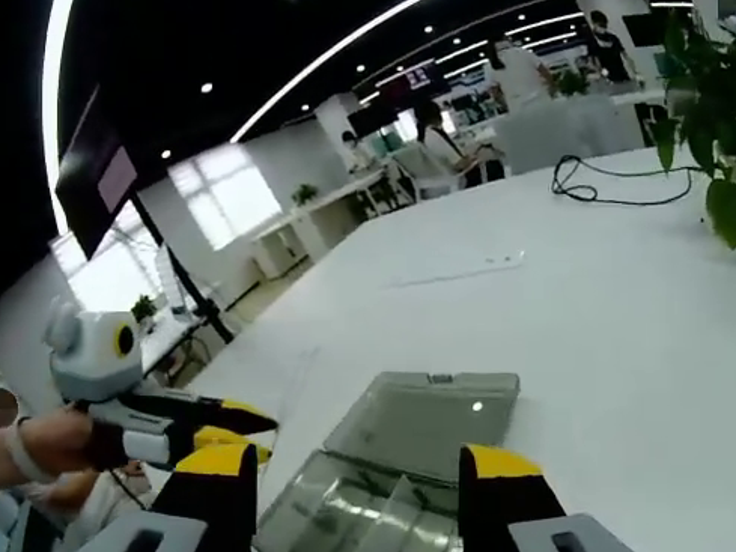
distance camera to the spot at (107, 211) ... 72.0 cm
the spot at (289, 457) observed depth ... 32.8 cm
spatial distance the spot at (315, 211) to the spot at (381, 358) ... 373.5 cm
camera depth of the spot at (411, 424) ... 26.7 cm
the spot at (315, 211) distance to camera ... 398.0 cm
